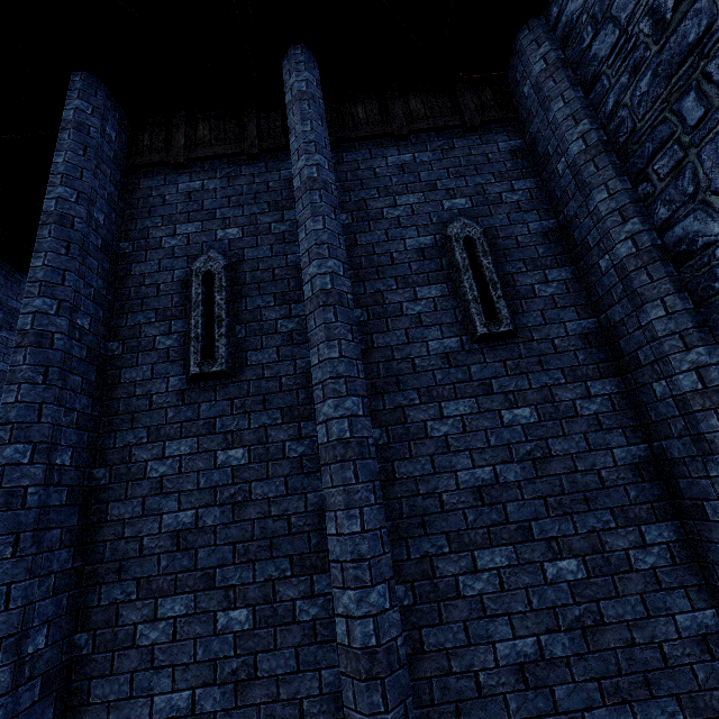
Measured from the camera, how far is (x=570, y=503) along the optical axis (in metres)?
3.64

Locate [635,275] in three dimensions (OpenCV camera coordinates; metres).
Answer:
(2.88, -0.87, 3.75)

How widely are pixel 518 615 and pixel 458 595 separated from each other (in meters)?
0.55

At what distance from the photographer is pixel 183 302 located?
458 cm

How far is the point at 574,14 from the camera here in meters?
4.51

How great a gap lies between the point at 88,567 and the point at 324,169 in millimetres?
4941

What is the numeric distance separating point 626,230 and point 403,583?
4317 mm

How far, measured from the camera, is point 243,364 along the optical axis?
4270 mm

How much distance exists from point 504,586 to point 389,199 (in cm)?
481

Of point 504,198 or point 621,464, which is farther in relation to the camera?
point 504,198

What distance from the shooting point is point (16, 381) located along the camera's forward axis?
3.39 meters

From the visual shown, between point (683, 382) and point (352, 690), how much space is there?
3.84 m

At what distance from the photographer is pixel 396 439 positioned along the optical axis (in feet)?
12.8

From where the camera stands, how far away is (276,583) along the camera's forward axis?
3477 mm

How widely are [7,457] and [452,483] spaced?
4.11 meters

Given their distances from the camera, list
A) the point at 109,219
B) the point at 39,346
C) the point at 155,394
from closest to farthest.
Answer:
1. the point at 39,346
2. the point at 155,394
3. the point at 109,219

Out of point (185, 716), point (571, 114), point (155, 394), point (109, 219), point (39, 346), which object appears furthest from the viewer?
point (109, 219)

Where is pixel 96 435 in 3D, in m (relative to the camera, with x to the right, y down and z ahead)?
(-2.93, 0.84, 4.00)

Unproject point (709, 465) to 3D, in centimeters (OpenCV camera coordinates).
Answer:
(313, 95, 322)

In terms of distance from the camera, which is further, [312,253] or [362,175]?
[362,175]

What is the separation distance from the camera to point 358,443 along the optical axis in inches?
123

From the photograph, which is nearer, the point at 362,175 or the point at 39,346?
the point at 39,346

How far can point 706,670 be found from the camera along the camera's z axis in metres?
3.15
